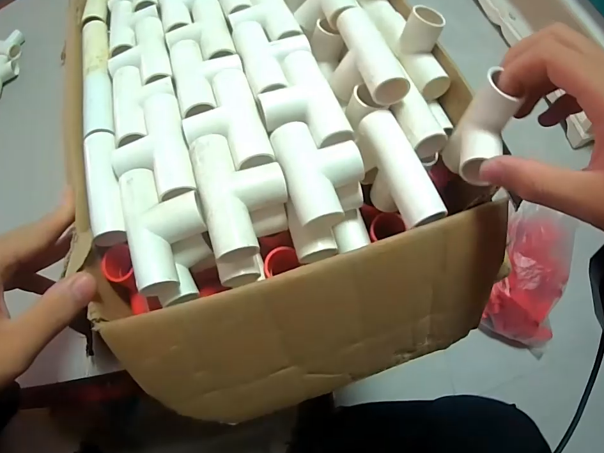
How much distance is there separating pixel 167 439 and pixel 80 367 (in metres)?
0.414

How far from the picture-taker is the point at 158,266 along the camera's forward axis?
0.643 ft

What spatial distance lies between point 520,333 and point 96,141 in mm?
922

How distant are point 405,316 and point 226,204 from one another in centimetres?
12.3

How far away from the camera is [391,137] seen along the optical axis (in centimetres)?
21.2

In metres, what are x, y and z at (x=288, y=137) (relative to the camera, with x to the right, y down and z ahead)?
(-0.008, -0.050, 0.216)

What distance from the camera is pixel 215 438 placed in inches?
25.00

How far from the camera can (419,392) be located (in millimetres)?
757

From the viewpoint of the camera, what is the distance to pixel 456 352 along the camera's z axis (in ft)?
2.658

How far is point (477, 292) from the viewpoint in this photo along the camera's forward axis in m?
0.232

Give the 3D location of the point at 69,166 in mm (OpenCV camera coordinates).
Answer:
(-155, -38, 228)

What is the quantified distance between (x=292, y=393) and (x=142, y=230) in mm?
139

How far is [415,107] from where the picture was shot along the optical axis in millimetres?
220

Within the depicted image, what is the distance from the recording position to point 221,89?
235 millimetres

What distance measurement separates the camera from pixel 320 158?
208 millimetres

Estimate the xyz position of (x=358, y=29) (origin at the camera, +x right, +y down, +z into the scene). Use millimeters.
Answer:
(35, -122, 221)
